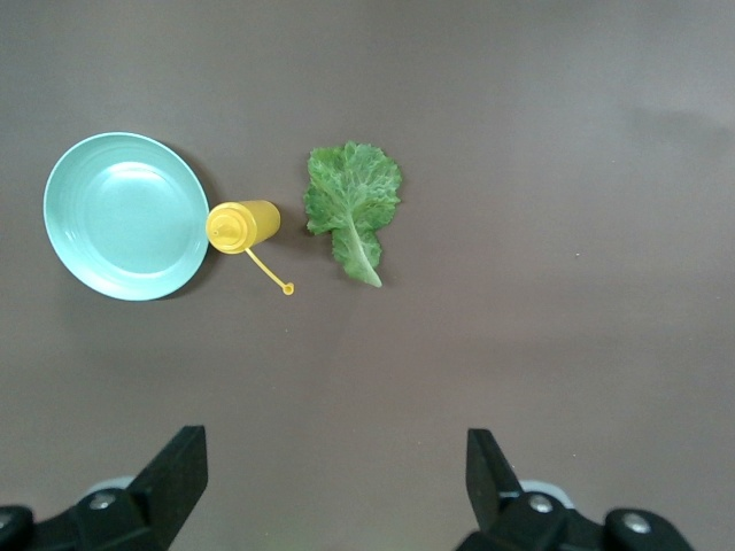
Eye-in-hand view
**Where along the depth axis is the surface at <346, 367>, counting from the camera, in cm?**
58.5 cm

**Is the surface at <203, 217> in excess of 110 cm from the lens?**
No

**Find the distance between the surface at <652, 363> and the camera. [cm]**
57.9 cm

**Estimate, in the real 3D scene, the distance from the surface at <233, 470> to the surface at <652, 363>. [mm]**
585 mm

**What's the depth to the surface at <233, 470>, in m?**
0.618 m

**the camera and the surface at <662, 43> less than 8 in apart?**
No

